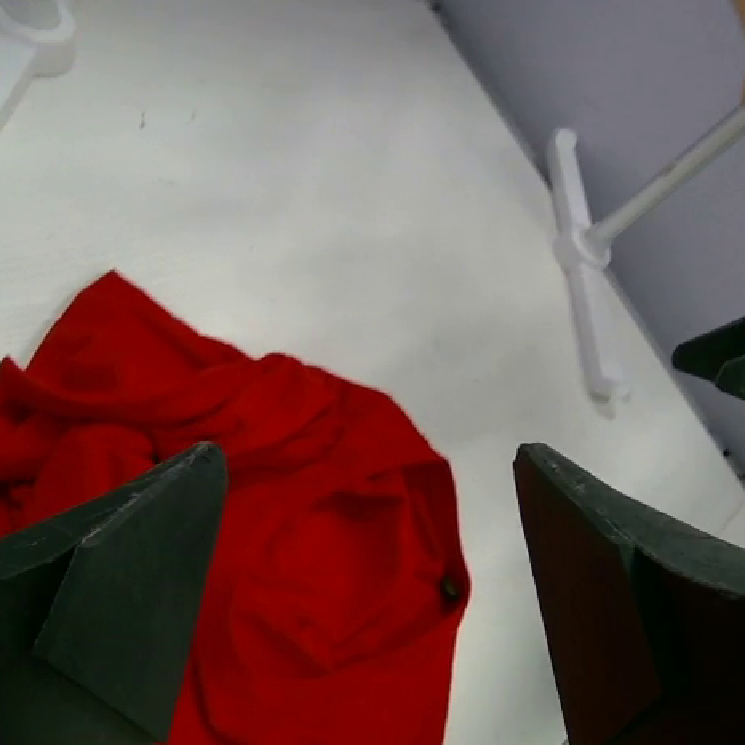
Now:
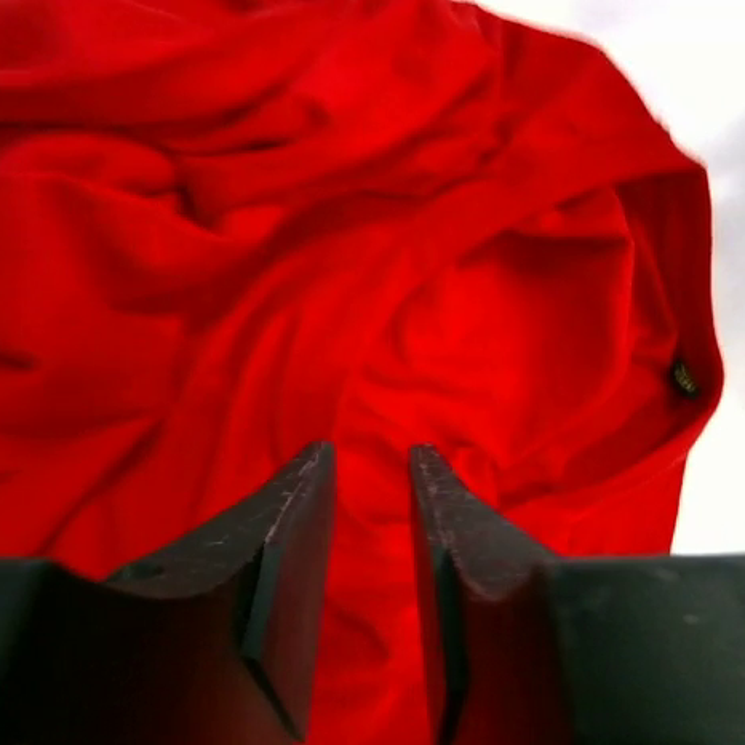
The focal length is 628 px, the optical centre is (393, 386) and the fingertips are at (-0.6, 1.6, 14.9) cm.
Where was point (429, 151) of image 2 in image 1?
[295, 444]
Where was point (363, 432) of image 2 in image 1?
[247, 611]
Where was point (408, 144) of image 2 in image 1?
[285, 441]
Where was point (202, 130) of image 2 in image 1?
[173, 427]
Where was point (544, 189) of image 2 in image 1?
[359, 469]
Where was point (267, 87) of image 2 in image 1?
[212, 407]
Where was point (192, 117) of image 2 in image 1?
[170, 420]
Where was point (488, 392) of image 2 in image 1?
[326, 591]
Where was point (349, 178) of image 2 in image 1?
[251, 457]
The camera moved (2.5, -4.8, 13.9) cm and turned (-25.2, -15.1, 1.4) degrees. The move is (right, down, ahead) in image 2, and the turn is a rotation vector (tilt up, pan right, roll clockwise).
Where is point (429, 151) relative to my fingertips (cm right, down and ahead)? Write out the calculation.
Match in image 1: (295, 444)
Lens distortion: small
Without the rotation = (295, 444) rotated by (25.2, 15.1, -1.4) degrees = (461, 158)
Parallax in x = 461 - 429 = 32 px
Pixels from centre = 461 - 393 = 68 px
Depth = (focal length · move right - pixels from centre · move ahead) / parallax = (628 · 2.5 - 68 · 13.9) / 32 = (1570 - 945.2) / 32 = 624.8 / 32 = 19.5 cm
Right of the camera = (x - centre x) · depth / focal length = (429 - 393) · 19.5 / 628 = 1.1 cm
Down from the camera = (y - centre y) · depth / focal length = (151 - 386) · 19.5 / 628 = -7.3 cm
From the fingertips = (right, down, depth) - fingertips = (1.1, -7.3, 19.5) - (-0.6, 1.6, 14.9) = (1.7, -8.9, 4.6) cm
Would the fingertips close on that exact spot? no
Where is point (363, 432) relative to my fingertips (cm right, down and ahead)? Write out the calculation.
Match in image 1: (247, 611)
Lens distortion: small
Without the rotation = (247, 611) rotated by (25.2, 15.1, -1.4) degrees = (423, 324)
Parallax in y = 324 - 432 = -108 px
Pixels from centre = 324 - 386 = -62 px
Depth = (focal length · move down - pixels from centre · move ahead) / parallax = (628 · (-4.8) - (-62) · 13.9) / (-108) = (-3014.4 - (-861.8)) / (-108) = -2152.6 / (-108) = 19.9 cm
Right of the camera = (x - centre x) · depth / focal length = (363 - 393) · 19.9 / 628 = -1.0 cm
Down from the camera = (y - centre y) · depth / focal length = (432 - 386) · 19.9 / 628 = 1.5 cm
From the fingertips = (right, down, depth) - fingertips = (-1.0, 1.5, 19.9) - (-0.6, 1.6, 14.9) = (-0.4, -0.1, 5.0) cm
Would the fingertips close on that exact spot? no
